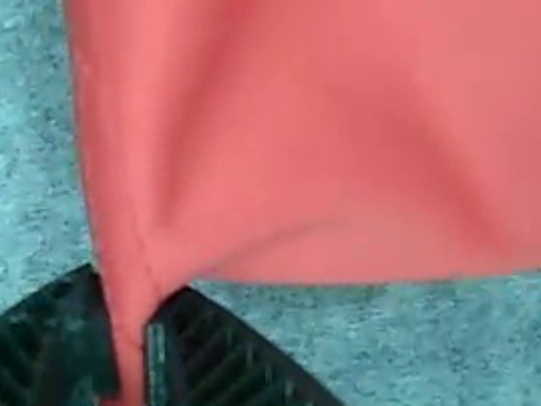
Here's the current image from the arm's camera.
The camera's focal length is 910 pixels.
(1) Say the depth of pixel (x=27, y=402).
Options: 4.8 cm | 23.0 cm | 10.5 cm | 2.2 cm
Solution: 10.5 cm
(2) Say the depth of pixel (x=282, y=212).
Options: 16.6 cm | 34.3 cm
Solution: 16.6 cm
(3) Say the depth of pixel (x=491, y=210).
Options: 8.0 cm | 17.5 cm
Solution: 17.5 cm
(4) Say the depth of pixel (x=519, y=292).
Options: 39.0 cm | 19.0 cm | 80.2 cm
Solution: 19.0 cm
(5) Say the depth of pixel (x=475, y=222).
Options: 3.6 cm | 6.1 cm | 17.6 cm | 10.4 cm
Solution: 17.6 cm
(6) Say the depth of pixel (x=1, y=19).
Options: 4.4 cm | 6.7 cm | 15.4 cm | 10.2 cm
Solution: 15.4 cm
